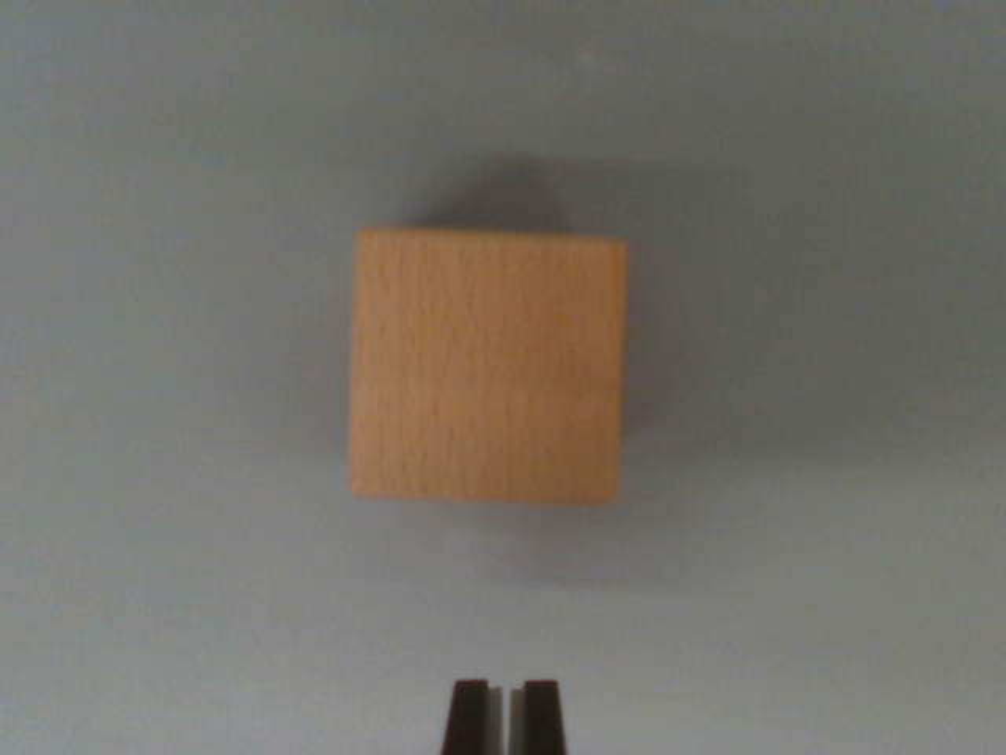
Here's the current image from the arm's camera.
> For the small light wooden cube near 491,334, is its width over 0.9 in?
yes
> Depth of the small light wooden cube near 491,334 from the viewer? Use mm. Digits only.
155
